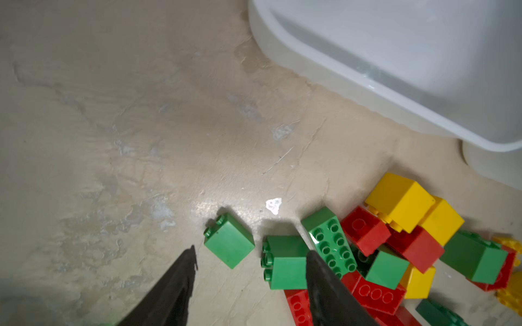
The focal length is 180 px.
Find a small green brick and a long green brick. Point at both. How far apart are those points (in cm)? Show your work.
Small green brick: pixel (229, 240), depth ≈ 17.2 cm
Long green brick: pixel (285, 249), depth ≈ 17.6 cm
Gap across the image ≈ 5.5 cm
Depth gap = 17.6 − 17.2 = 0.4 cm
Distance = √(gap across the image² + depth gap²) = √(5.5² + 0.4²) = 5.5 cm
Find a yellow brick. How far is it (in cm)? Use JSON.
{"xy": [401, 201], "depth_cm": 17.0}
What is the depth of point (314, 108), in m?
0.176
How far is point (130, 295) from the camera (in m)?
0.185
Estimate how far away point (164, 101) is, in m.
0.158
